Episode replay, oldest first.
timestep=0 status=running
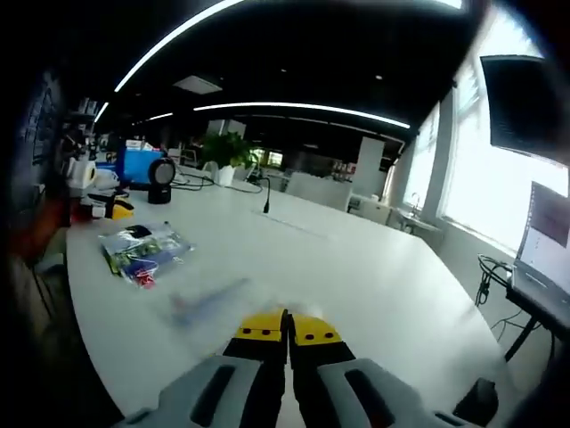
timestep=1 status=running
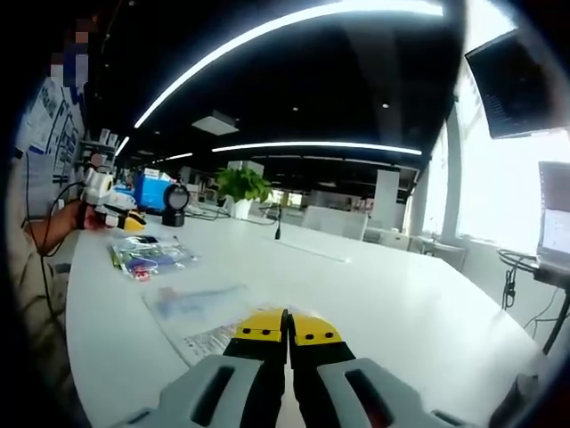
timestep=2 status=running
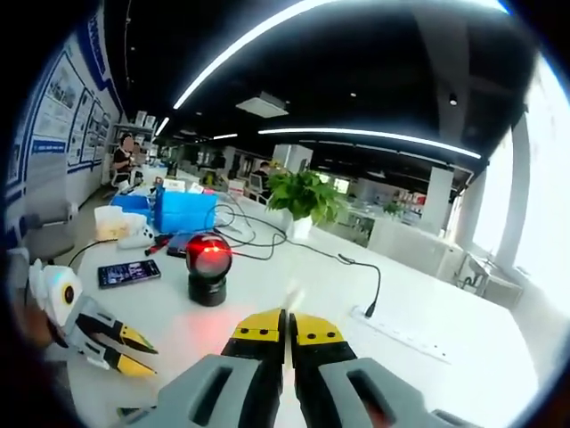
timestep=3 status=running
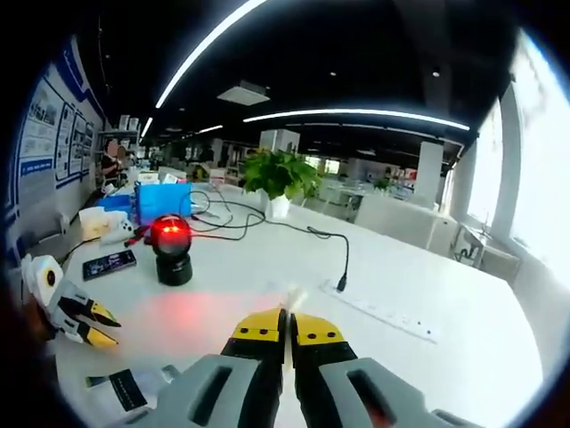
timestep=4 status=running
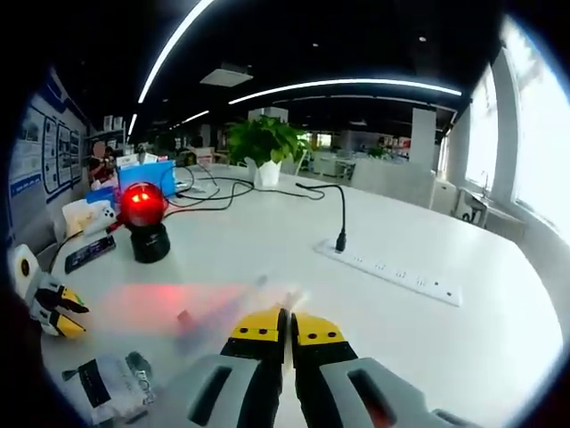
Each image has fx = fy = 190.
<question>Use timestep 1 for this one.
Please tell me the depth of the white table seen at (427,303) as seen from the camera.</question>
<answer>I'd say 24.8 cm.</answer>
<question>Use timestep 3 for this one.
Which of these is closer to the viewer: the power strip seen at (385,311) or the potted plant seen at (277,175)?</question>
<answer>Pretty sure it's the power strip.</answer>
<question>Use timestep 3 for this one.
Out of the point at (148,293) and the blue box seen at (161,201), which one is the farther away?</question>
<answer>The farther one is the blue box seen at (161,201).</answer>
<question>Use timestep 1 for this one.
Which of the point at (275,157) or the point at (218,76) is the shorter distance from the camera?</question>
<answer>Looks like the point at (218,76).</answer>
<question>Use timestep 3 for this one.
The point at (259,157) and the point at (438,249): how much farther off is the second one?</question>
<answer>My estimate is 138.5 cm.</answer>
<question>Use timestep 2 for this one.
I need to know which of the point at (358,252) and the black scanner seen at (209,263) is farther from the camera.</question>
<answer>Probably the point at (358,252).</answer>
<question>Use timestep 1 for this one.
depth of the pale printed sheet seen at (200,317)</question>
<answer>Around 15.5 cm.</answer>
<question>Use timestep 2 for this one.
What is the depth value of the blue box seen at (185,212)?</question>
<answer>Somewhere near 57.9 cm.</answer>
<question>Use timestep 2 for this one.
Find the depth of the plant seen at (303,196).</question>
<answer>78.6 cm or so.</answer>
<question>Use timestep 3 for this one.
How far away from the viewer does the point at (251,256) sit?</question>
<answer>49.7 cm, roughly.</answer>
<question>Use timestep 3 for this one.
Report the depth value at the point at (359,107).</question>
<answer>337.7 cm from the camera.</answer>
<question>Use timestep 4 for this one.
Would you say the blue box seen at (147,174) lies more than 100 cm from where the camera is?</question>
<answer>No.</answer>
